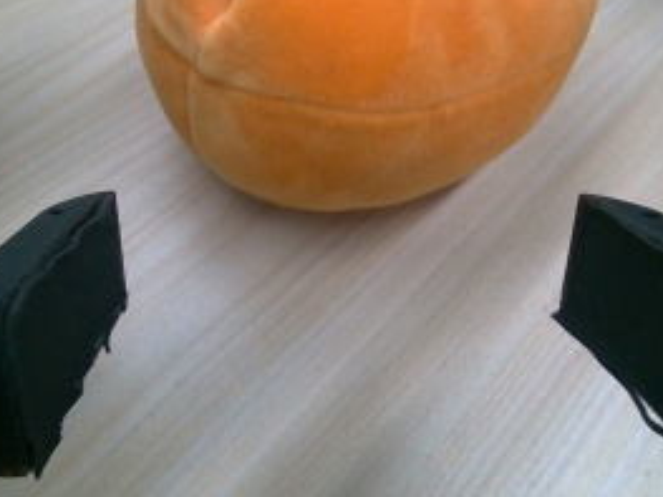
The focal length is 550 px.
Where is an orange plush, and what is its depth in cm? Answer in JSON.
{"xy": [364, 21], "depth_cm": 12.3}
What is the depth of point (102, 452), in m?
0.142
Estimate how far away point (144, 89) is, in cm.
22.0
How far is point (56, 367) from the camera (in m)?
0.075
